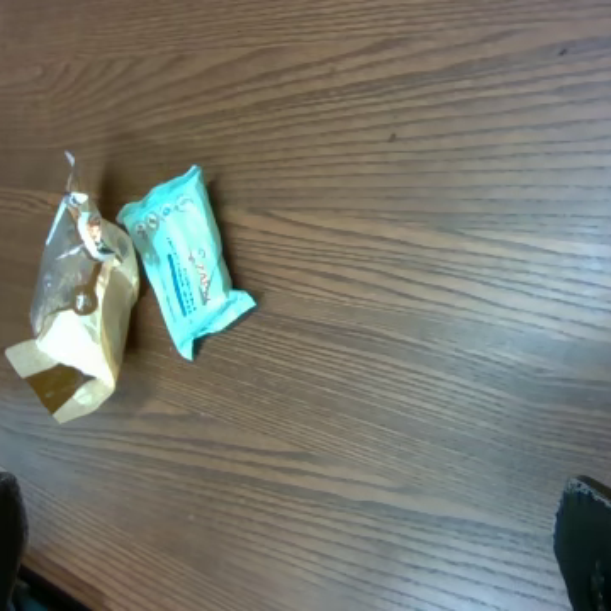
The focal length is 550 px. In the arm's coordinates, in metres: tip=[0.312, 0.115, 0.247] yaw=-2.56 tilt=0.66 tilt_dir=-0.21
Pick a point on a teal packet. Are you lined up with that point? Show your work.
Teal packet: pixel (168, 223)
Spot straight below the gripper: (502, 372)
Gap right in the image ≈ -0.228 m
Gap up in the image ≈ 0.102 m
Image right, in the arm's axes = (cos(yaw), sin(yaw)) = (cos(-2.56), sin(-2.56)) = (-0.836, -0.549)
Image up, in the arm's axes = (-sin(yaw), cos(yaw)) = (0.549, -0.836)
Move = gap right * image right + gap up * image up = -0.228 * (-0.836, -0.549) + 0.102 * (0.549, -0.836) = (0.247, 0.040) m
Target = tip + move = (0.312, 0.115) + (0.247, 0.040) = (0.559, 0.155) m
Distance to move = sqrt(0.247^2 + 0.040^2) = 0.250 m
Lined up (within 0.02 m)? 0.250 >= 0.02, so no
